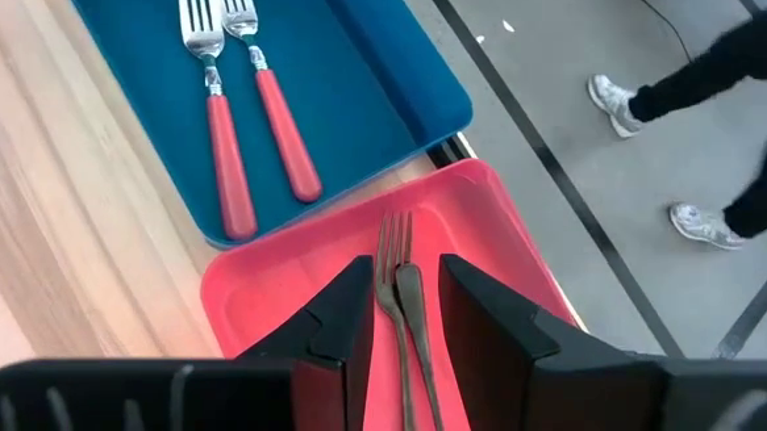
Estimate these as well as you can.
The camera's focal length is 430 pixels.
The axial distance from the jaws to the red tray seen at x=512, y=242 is 16.2 centimetres.
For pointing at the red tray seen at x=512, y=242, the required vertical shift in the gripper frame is down.
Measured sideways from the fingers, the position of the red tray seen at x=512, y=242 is 8.5 centimetres to the right.
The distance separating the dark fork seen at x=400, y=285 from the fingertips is 18.2 centimetres.
